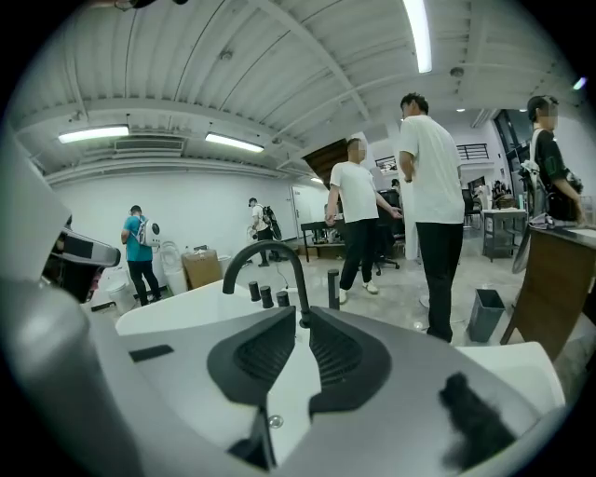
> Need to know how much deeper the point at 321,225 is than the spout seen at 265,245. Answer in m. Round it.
approximately 2.5 m
